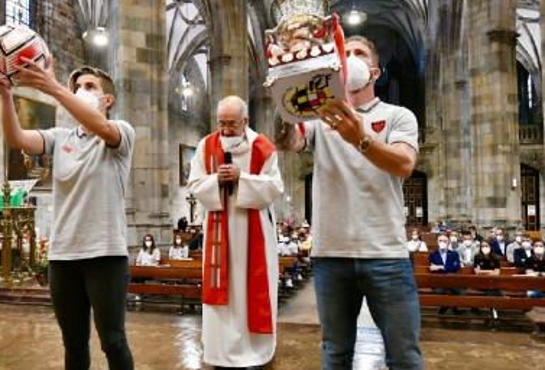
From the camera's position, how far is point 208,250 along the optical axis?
3.67 m

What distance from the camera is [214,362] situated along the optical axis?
11.5 feet

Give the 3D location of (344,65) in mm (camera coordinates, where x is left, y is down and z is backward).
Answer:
(-215, -369, -1663)

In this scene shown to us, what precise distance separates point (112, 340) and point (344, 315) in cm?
109

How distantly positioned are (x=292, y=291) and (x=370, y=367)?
5.42m

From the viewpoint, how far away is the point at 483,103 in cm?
1685

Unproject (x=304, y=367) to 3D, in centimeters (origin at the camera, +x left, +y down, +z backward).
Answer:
(-23, 136, -371)

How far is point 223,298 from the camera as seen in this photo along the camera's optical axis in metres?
3.58

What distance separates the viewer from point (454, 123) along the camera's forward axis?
22.4m

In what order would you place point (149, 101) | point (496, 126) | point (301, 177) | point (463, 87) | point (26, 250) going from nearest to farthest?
point (26, 250), point (149, 101), point (496, 126), point (463, 87), point (301, 177)

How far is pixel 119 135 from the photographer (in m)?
2.28

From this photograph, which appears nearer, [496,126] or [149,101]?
[149,101]

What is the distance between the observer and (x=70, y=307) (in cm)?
225

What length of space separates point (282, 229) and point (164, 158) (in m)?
5.32

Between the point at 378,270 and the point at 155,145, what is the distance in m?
9.67

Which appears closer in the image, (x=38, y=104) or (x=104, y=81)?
(x=104, y=81)

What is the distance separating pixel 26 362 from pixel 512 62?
16.9 meters

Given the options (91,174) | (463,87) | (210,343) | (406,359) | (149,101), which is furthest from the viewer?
(463,87)

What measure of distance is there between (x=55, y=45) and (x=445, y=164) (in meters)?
16.5

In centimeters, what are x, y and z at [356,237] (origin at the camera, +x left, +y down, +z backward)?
(-30, 20, -193)

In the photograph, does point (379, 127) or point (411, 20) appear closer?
point (379, 127)

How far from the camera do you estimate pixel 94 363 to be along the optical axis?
11.8 ft

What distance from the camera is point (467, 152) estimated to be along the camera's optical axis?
19.5 meters
